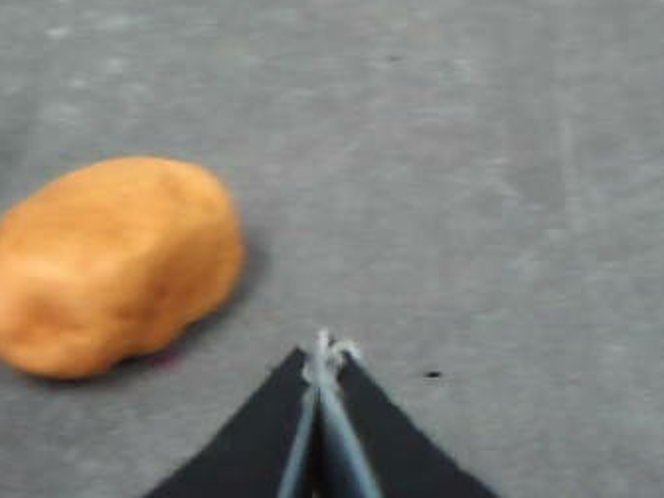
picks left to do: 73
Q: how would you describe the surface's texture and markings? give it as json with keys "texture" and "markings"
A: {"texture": "mottled, slightly worn", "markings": "faint pale scuffs and a few small dark specks"}
Q: Find the depth of the surface at (93, 159). Answer in centimetres.
A: 38.7 cm
Q: Compute the depth of the potato at (109, 263) in camera coordinates. Answer in centimetres.
A: 25.7 cm
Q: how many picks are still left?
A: 73 picks left
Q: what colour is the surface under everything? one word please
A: grey
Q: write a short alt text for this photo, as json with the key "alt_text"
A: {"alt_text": "a lumpy orange-brown object that looks like a potato on a plain surface, with dark gripper tips at the bottom edge"}
Q: Distance between the potato at (109, 263) and the surface at (291, 303) please
Answer in centimetres.
A: 8.2 cm
Q: ok so the surface at (14, 315) and the surface at (570, 36), which one is further away from the camera in this shot
A: The surface at (570, 36)
